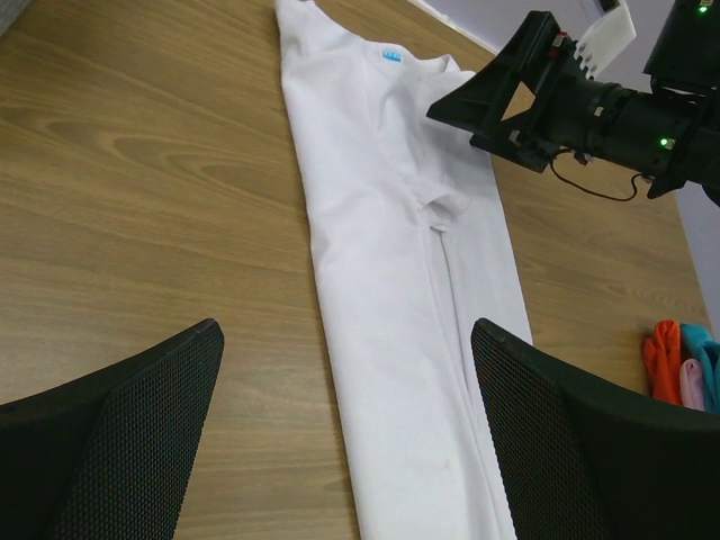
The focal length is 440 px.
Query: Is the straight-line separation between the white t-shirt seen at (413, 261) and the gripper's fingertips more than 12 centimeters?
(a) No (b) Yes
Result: (b) Yes
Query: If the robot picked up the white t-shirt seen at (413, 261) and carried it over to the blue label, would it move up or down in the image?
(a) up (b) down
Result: (a) up
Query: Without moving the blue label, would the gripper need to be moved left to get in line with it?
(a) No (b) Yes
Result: (a) No
